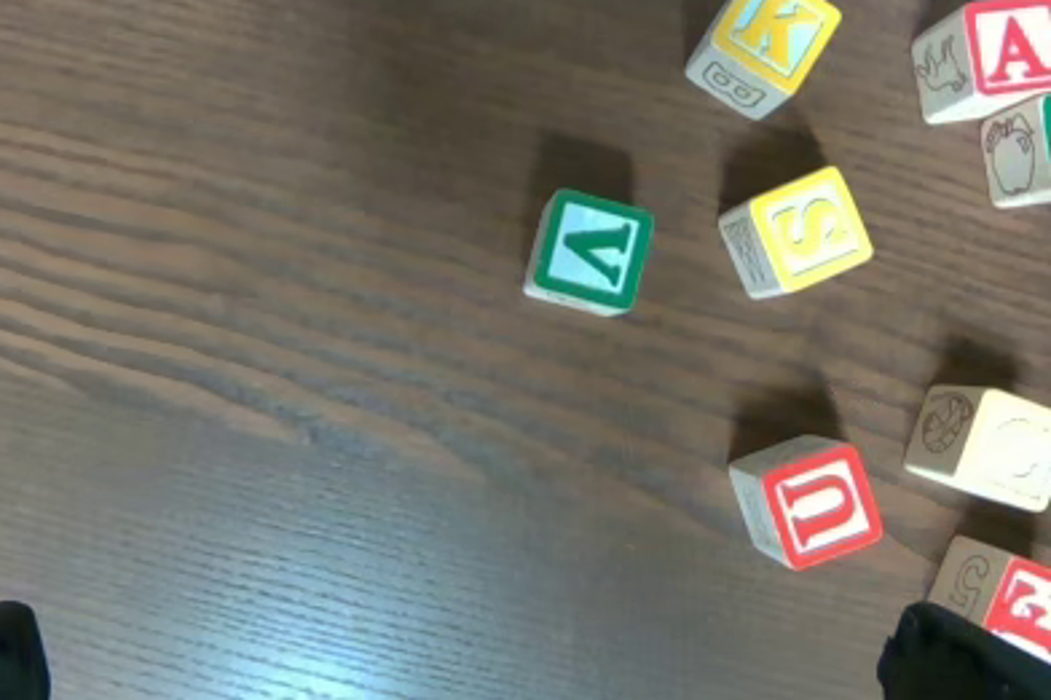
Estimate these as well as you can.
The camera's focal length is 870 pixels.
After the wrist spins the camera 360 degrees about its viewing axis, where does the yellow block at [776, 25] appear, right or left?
Right
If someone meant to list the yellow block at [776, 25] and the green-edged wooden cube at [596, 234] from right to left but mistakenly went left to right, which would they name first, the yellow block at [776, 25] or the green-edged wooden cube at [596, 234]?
The green-edged wooden cube
